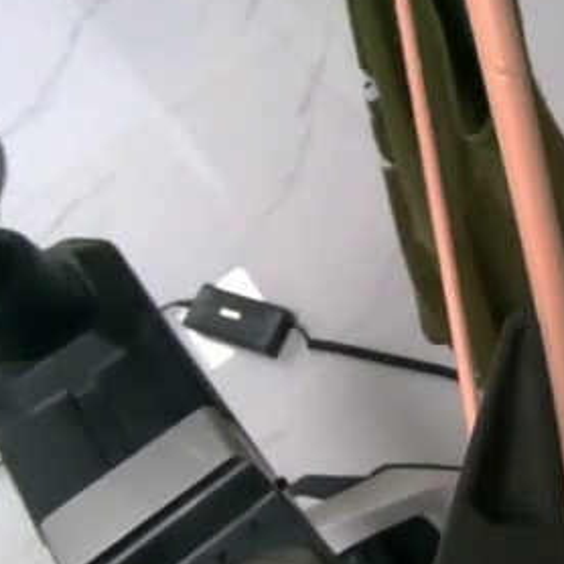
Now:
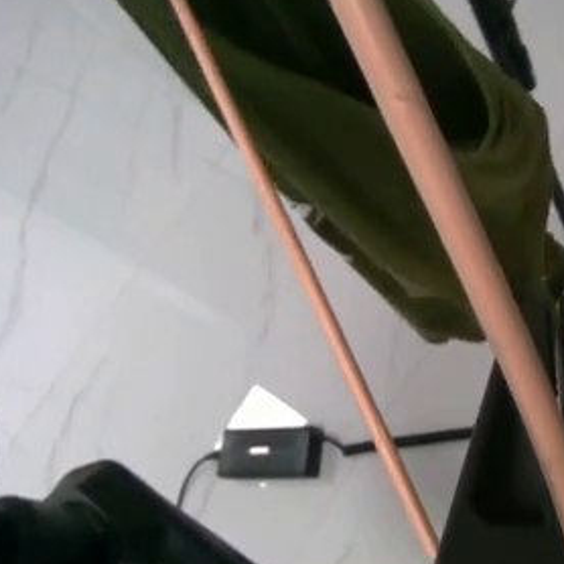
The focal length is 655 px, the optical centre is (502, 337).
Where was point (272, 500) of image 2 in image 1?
[227, 362]
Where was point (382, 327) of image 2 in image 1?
[386, 244]
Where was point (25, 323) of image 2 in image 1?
[48, 117]
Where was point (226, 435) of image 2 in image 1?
[204, 288]
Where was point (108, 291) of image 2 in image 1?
[139, 116]
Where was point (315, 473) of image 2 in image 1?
[274, 354]
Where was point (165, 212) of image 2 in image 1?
[220, 63]
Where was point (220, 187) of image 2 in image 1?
[281, 59]
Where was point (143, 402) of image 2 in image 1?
[135, 232]
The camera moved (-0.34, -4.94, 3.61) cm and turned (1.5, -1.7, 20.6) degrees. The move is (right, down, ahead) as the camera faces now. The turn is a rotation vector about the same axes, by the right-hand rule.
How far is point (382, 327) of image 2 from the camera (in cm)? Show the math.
In image 1: (386, 244)
Lens distortion: small
Without the rotation = (386, 244) rotated by (-1.5, 1.7, -20.6) degrees = (384, 304)
Shift in y = 304 − 327 = -23 px
Pixels from centre = 304 − 337 = -33 px
Depth = (focal length × move down − pixels from centre × move ahead) / shift = (655 × (-4.94) − (-33) × 3.61) / (-23) = (-3235.7 − (-119.13)) / (-23) = -3116.57 / (-23) = 135.5 cm
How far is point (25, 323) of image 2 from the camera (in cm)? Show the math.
In image 1: (48, 117)
Lens distortion: too large to triangulate
Depth by eye ≈ 171.2 cm
